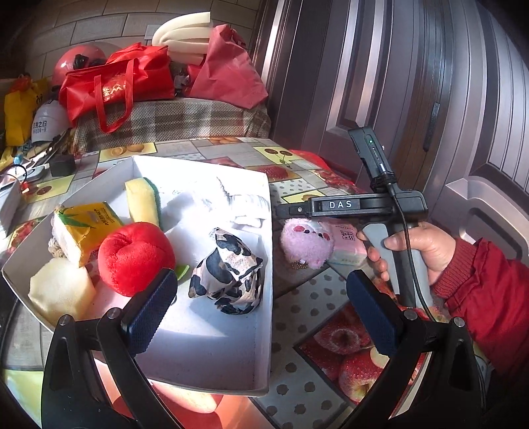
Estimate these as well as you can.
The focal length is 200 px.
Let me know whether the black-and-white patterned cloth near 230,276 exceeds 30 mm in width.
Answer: Yes.
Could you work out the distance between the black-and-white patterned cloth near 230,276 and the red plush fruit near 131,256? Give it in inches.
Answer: 3.0
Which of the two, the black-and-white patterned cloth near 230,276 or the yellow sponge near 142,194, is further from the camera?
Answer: yellow sponge
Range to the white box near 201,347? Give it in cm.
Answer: 12.6
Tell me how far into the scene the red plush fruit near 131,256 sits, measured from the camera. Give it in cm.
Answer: 12.7
